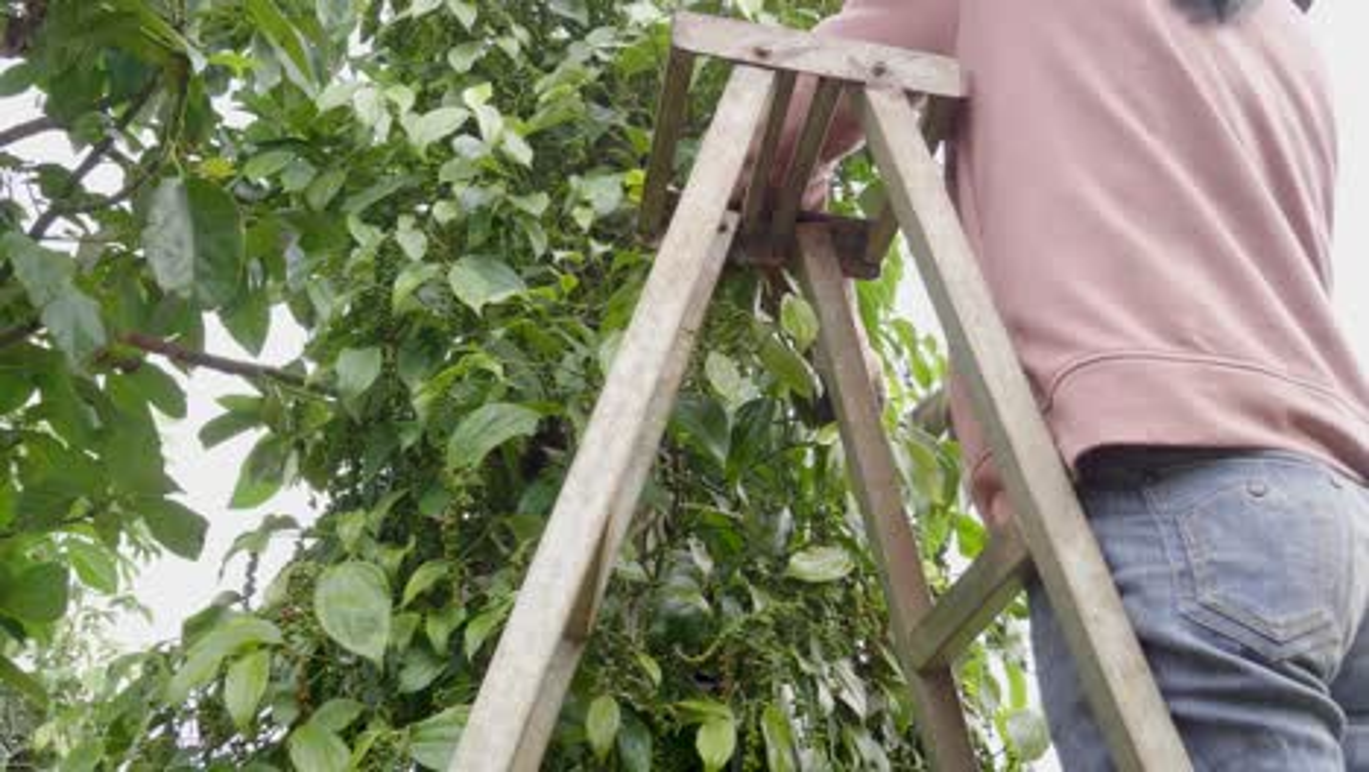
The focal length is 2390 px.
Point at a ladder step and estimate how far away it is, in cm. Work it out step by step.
Location: (969, 603)
Opposite edges: (917, 668), (1022, 545)
Size in pixels = sqrt((1022 - 917)**2 + (668 - 545)**2) = 162 px
Real size ~ 16.0 cm
Distance from the camera = focal length * real size / size in pixels = 2390 * 16.0 / 162 = 236.0 cm
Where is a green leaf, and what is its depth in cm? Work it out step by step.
Location: (194, 241)
Opposite edges: (176, 179), (215, 305)
Size in pixels = sqrt((215 - 176)**2 + (305 - 179)**2) = 132 px
Real size ~ 15.0 cm
Distance from the camera = focal length * real size / size in pixels = 2390 * 15.0 / 132 = 271.6 cm
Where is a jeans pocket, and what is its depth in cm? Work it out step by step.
Location: (1259, 557)
Opposite edges: (1206, 469), (1320, 668)
Size in pixels = sqrt((1320 - 1206)**2 + (668 - 469)**2) = 229 px
Real size ~ 19.5 cm
Distance from the camera = focal length * real size / size in pixels = 2390 * 19.5 / 229 = 203.5 cm
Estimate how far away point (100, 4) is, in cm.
261.9
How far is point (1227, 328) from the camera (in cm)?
211.3
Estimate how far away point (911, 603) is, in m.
2.572
